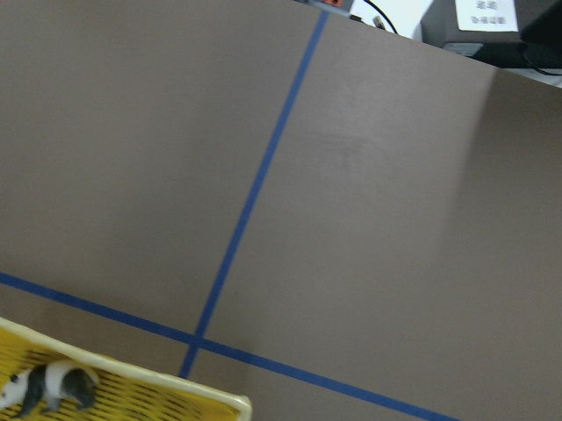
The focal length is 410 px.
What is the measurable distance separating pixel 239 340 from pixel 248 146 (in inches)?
8.16

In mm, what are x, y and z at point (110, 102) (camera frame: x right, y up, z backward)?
(-188, 117, -445)

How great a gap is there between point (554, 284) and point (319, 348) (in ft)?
0.889

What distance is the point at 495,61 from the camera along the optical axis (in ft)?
1.787

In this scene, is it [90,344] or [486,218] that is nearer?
[90,344]

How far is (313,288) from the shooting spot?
16.82 inches

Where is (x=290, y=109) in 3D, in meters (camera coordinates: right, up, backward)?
(0.010, 0.113, -0.458)

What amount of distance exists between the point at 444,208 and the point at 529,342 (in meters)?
0.169

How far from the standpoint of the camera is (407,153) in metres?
0.459

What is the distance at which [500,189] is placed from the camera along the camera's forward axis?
459 millimetres

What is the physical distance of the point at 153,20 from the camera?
46.4 centimetres

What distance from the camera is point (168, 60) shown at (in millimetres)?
457

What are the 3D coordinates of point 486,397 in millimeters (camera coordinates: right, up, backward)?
(215, -197, -421)

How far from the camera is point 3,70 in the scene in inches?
17.40

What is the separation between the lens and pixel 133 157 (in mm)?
436

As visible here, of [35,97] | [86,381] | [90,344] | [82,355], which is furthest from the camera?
[35,97]

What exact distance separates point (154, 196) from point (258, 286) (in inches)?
5.75

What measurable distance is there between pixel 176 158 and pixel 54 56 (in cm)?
18.0

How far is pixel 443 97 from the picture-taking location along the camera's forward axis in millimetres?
473

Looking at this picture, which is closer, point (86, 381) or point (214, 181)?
point (86, 381)

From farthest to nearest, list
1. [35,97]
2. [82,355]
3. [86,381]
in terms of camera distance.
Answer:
[35,97], [86,381], [82,355]

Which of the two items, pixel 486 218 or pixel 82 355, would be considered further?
pixel 486 218

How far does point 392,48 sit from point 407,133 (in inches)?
4.15
